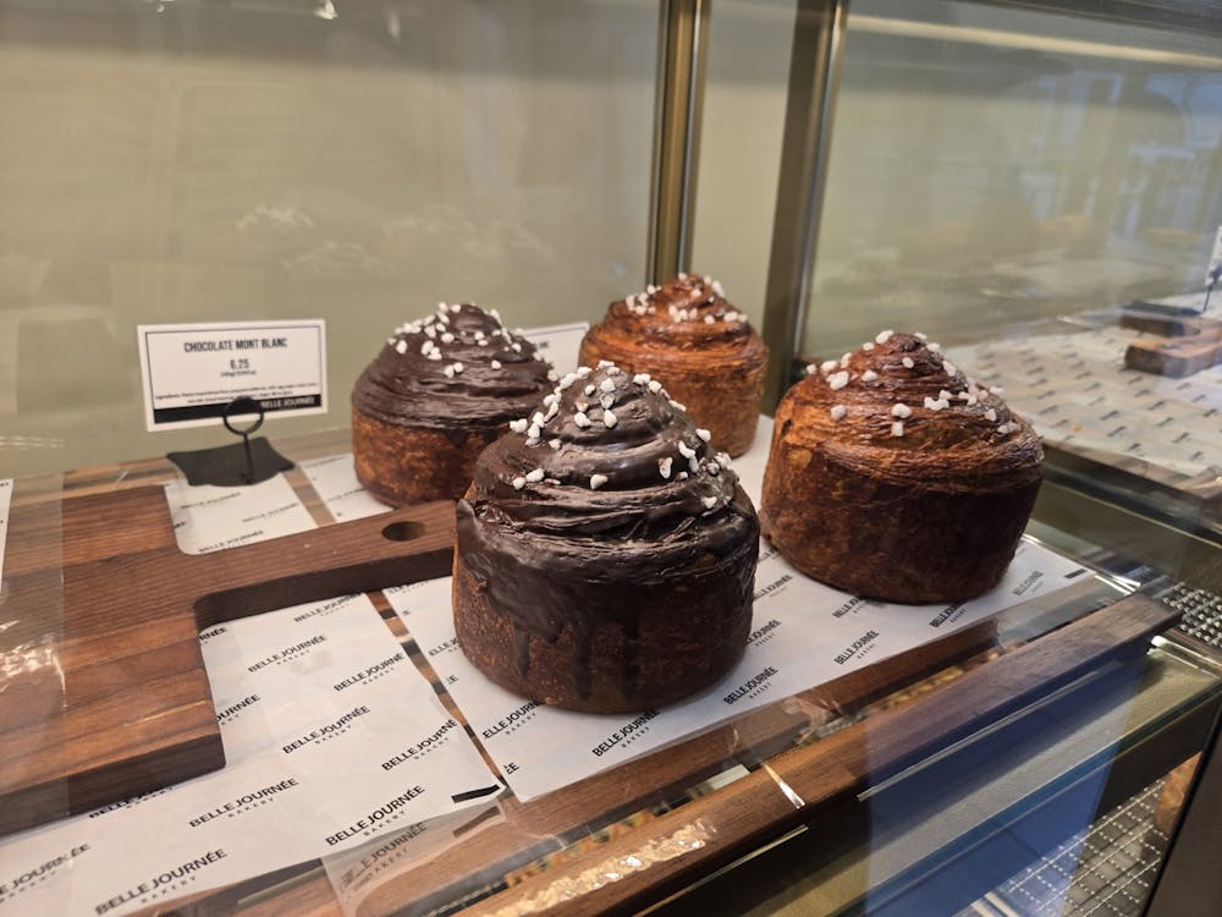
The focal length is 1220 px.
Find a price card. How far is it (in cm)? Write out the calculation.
Pixel: (231, 371)
Edges: (143, 378), (324, 361)
Apparent size = √((324 - 143)² + (378 - 361)²) = 182 px
Actual size ≈ 8.0 cm
Depth = focal length × actual size / apparent size = 1220 × 8.0 / 182 = 53.6 cm
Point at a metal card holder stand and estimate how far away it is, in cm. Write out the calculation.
Pixel: (235, 454)
Edges: (186, 475), (267, 439)
Apparent size = √((267 - 186)² + (475 - 439)²) = 89 px
Actual size ≈ 4.1 cm
Depth = focal length × actual size / apparent size = 1220 × 4.1 / 89 = 56.2 cm
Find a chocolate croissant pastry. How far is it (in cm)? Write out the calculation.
Pixel: (605, 552)
Edges: (598, 710), (612, 366)
Apparent size = √((612 - 598)² + (710 - 366)²) = 344 px
Actual size ≈ 11.5 cm
Depth = focal length × actual size / apparent size = 1220 × 11.5 / 344 = 40.8 cm
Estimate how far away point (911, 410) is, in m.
0.469
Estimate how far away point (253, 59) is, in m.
0.551
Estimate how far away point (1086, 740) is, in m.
0.435
